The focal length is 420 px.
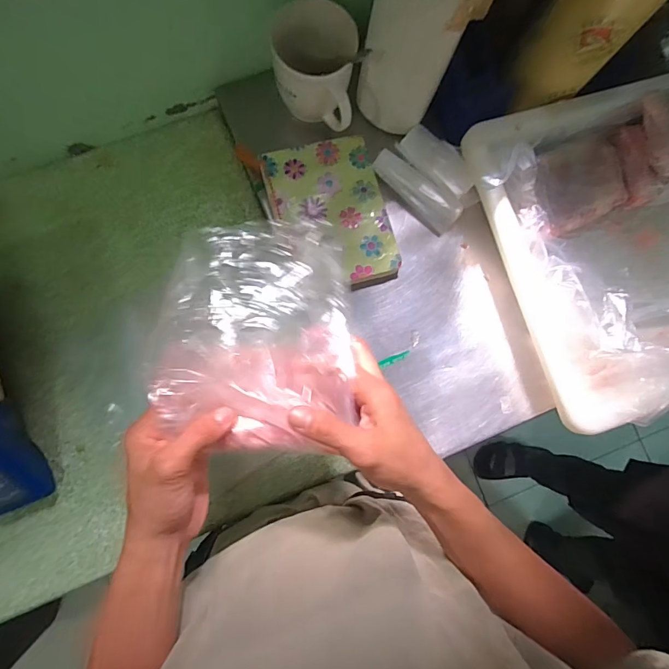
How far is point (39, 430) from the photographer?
553 mm

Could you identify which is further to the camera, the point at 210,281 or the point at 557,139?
the point at 557,139

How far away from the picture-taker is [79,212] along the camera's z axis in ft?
1.988

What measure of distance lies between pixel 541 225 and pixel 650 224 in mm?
185

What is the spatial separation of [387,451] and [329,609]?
0.123 m

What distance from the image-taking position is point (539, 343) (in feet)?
1.740

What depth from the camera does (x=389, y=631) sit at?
0.935ft

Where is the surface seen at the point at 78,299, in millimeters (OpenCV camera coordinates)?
(-365, -50, 594)

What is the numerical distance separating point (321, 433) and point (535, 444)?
1.411 m

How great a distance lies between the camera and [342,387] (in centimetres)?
34.5

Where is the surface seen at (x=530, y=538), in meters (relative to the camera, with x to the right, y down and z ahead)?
(0.627, 0.650, 1.330)

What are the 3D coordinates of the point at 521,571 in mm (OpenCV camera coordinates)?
(148, 188, 330)

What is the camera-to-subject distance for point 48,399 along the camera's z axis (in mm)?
568

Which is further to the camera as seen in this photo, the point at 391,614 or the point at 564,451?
the point at 564,451

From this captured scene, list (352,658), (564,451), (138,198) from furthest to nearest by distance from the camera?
1. (564,451)
2. (138,198)
3. (352,658)

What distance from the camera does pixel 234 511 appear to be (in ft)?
1.833

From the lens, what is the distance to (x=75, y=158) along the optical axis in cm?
61.8

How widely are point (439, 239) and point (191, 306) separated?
377mm

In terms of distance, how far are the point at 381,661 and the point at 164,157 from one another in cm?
65.7

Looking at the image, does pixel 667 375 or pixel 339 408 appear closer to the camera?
pixel 339 408

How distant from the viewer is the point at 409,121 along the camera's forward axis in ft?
1.851

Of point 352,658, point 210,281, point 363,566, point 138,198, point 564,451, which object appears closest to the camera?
point 352,658

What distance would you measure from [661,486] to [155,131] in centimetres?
104.6
